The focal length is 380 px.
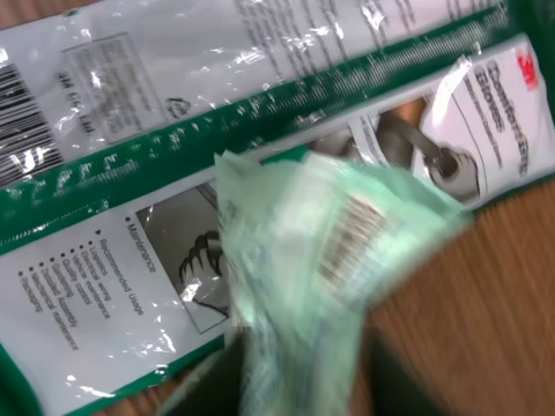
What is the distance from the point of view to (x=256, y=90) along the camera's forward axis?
0.143 metres

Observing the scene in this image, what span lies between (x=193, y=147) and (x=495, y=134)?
0.440 ft

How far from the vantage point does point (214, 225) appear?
13.9 cm

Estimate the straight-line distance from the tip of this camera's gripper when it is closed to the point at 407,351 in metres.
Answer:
0.089

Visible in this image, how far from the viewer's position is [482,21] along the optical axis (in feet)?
0.520

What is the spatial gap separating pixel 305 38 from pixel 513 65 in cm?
9.9

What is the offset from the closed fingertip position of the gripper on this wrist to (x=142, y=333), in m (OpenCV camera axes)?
(-0.056, 0.011, 0.047)

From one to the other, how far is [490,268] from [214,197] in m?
0.130

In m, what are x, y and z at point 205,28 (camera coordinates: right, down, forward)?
(-0.026, -0.067, 0.140)

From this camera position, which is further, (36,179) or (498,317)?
(498,317)

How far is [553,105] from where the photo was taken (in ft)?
0.555

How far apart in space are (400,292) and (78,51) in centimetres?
15.7

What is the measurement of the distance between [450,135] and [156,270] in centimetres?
13.2

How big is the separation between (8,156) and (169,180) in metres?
0.053

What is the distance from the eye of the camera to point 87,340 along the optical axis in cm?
14.0

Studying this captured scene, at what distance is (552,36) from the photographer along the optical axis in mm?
168

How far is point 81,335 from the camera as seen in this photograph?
0.139 metres

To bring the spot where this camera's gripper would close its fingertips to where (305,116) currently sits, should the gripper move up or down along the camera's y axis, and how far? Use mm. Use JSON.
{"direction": "up", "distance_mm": 70}

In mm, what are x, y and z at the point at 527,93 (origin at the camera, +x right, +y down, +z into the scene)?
(117, -54, 165)

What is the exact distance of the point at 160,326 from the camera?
0.142 m

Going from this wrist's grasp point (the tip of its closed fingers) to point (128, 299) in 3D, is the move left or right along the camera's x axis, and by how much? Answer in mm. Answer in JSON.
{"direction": "left", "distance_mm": 61}

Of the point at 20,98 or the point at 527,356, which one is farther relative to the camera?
the point at 527,356

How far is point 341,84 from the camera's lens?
0.147 m

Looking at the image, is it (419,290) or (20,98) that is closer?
(20,98)

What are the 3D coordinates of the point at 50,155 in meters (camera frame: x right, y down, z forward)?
(-0.078, -0.018, 0.135)
